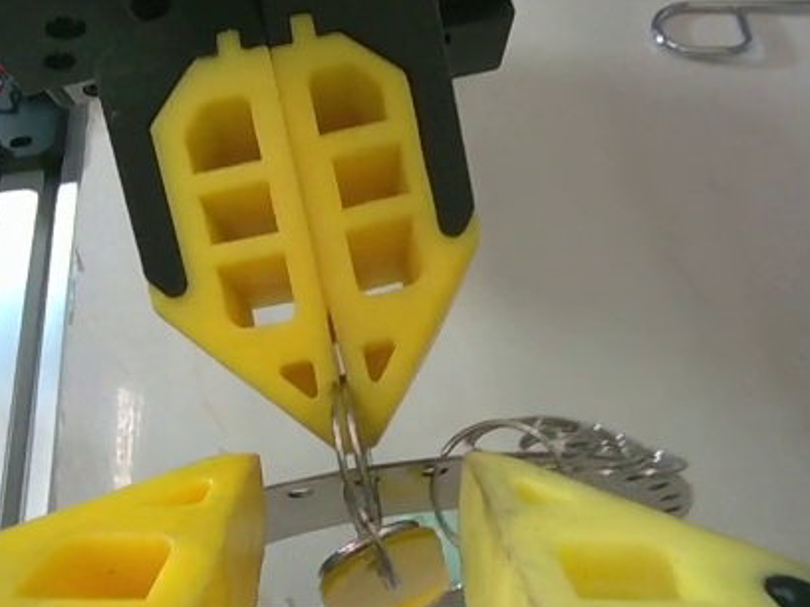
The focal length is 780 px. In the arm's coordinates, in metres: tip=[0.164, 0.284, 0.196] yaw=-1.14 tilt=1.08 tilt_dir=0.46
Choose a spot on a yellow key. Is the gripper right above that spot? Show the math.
Yellow key: pixel (362, 602)
Going straight down, the gripper lands at: (368, 528)
Gap right in the image ≈ -0.002 m
Gap up in the image ≈ -0.008 m
Image right, in the arm's axes = (cos(yaw), sin(yaw)) = (cos(-1.14), sin(-1.14)) = (0.418, -0.909)
Image up, in the arm's axes = (-sin(yaw), cos(yaw)) = (0.909, 0.418)
Move = gap right × image right + gap up × image up = -0.002 × (0.418, -0.909) + (-0.008) × (0.909, 0.418) = (-0.008, -0.002) m
New position = tip + move = (0.164, 0.284) + (-0.008, -0.002) = (0.156, 0.282) m
Length of the move = √((-0.008)² + (-0.002)²) = 0.008 m
Lined up (within 0.02 m)? 0.008 < 0.02, so yes
